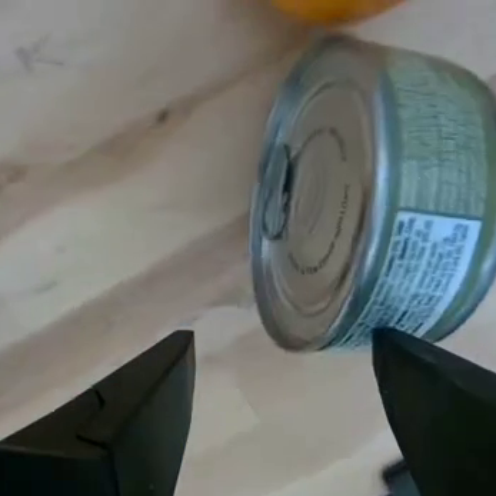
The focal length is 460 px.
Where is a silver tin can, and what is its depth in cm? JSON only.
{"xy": [380, 215], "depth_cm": 10.0}
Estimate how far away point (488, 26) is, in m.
0.178
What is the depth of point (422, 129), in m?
0.102
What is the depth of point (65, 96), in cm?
15.3
